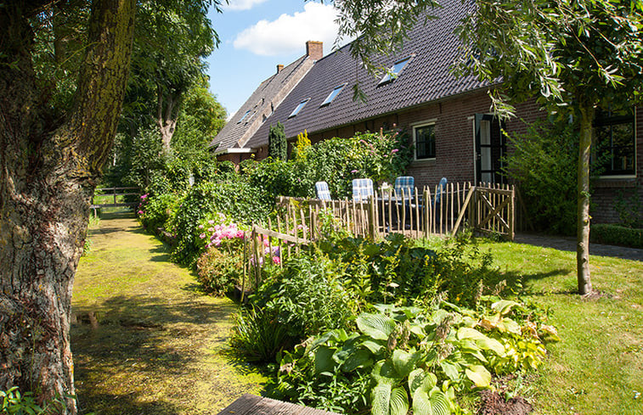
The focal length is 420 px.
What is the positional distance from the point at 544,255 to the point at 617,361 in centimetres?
348

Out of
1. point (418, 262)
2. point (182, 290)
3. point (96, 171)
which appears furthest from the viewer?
point (182, 290)

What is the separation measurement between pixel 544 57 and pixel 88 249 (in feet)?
32.0

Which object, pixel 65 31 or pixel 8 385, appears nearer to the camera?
pixel 8 385

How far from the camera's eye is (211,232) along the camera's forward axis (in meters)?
7.76

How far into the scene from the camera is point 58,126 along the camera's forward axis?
8.07ft

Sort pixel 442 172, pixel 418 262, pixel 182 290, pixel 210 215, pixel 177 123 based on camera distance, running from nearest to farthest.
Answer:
pixel 418 262
pixel 182 290
pixel 210 215
pixel 442 172
pixel 177 123

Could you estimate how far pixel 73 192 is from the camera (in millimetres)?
2385

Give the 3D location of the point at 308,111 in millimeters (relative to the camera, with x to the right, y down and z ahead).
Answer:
(-619, -4666, 20297)

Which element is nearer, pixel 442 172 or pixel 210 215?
pixel 210 215

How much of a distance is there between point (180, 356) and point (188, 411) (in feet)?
3.40

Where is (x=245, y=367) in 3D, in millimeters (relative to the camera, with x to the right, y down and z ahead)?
(-677, 1430, 3740)

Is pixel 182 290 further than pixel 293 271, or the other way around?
pixel 182 290

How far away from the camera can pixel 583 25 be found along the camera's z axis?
3.96 metres

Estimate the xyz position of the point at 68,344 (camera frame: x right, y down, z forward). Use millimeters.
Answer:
(-1455, 791, 2400)

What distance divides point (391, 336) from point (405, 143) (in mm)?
11386

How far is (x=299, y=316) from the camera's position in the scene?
341 centimetres

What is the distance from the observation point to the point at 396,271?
3957mm

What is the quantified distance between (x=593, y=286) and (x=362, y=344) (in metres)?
3.58

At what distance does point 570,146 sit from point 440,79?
4817 millimetres

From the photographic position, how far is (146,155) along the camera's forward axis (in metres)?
18.5

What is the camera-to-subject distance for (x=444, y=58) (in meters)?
12.9

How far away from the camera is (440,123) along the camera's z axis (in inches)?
481
